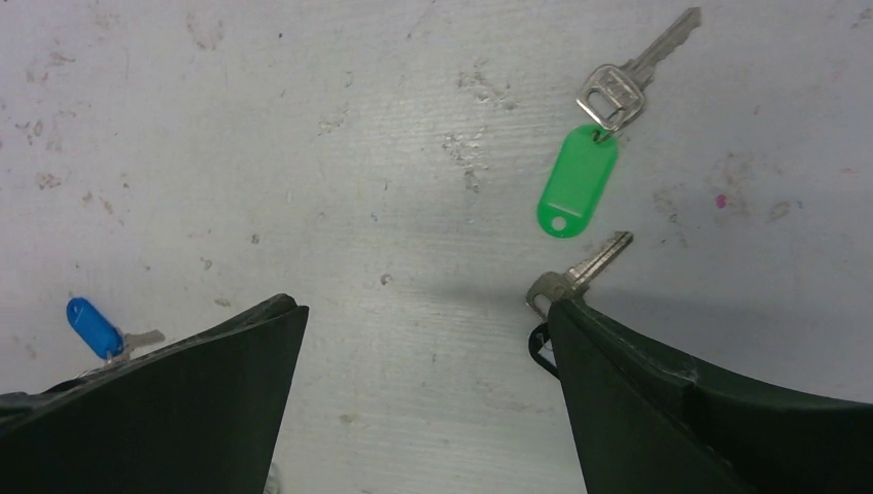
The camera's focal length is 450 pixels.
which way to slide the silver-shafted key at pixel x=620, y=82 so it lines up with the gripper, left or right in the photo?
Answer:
left
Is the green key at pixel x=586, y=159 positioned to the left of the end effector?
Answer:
no
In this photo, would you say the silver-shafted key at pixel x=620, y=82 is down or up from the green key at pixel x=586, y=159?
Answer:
up
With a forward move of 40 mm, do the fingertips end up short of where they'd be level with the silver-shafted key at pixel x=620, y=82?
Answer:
yes
